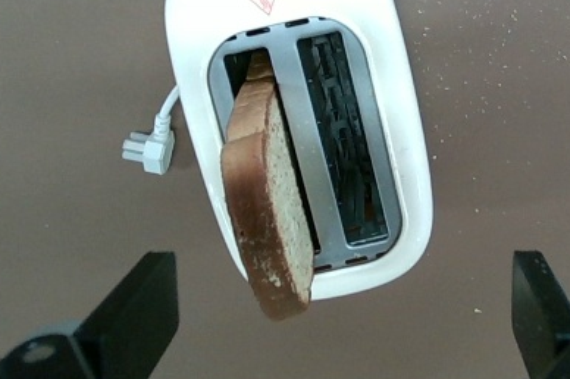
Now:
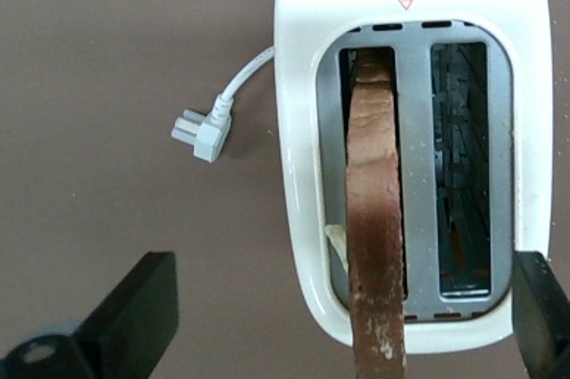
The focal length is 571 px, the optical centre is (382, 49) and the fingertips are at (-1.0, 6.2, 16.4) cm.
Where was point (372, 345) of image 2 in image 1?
[262, 278]
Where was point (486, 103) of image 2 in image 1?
[352, 80]
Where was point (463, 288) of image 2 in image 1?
[368, 236]
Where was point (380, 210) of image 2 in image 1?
[248, 171]
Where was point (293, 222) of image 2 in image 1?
[213, 204]
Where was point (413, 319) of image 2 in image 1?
[329, 268]
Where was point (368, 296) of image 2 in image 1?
[249, 238]
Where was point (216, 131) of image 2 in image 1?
[160, 146]
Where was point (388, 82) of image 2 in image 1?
[271, 76]
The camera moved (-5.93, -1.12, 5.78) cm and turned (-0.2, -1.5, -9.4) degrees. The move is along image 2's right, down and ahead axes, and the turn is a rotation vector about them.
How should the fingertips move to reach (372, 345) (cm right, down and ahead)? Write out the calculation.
Same point in image 1: (262, 278)
Lens distortion: small
Corrected for the turn = (262, 278) rotated by (0.2, 1.5, 9.4) degrees = (242, 253)
Shift in x = 242 − 372 = -130 px
Pixels from centre = 242 − 382 = -140 px
Depth = (focal length × move right − pixels from centre × move ahead) / shift = (571 × (-5.93) − (-140) × 5.78) / (-130) = (-3386.03 − (-809.2)) / (-130) = -2576.83 / (-130) = 19.8 cm
Right of the camera = (x − centre x) × depth / focal length = (372 − 382) × 19.8 / 571 = -0.3 cm
Down from the camera = (y − centre y) × depth / focal length = (345 − 49) × 19.8 / 571 = 10.3 cm
From the fingertips = (right, down, depth) − fingertips = (-0.3, 10.3, 19.8) − (-1.0, 6.2, 16.4) = (0.7, 4.1, 3.4) cm
Between the fingers? no
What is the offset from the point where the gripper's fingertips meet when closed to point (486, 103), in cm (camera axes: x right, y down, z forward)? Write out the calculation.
Same point in image 1: (352, 80)
Lens distortion: small
Corrected for the turn = (352, 80) rotated by (0.2, 1.5, 9.4) degrees = (362, 74)
Shift in x = 362 − 486 = -124 px
Pixels from centre = 362 − 382 = -20 px
Depth = (focal length × move right − pixels from centre × move ahead) / shift = (571 × (-5.93) − (-20) × 5.78) / (-124) = (-3386.03 − (-115.6)) / (-124) = -3270.43 / (-124) = 26.4 cm
Right of the camera = (x − centre x) × depth / focal length = (486 − 382) × 26.4 / 571 = 4.8 cm
Down from the camera = (y − centre y) × depth / focal length = (103 − 49) × 26.4 / 571 = 2.5 cm
From the fingertips = (right, down, depth) − fingertips = (4.8, 2.5, 26.4) − (-1.0, 6.2, 16.4) = (5.8, -3.7, 10.0) cm
Between the fingers? no
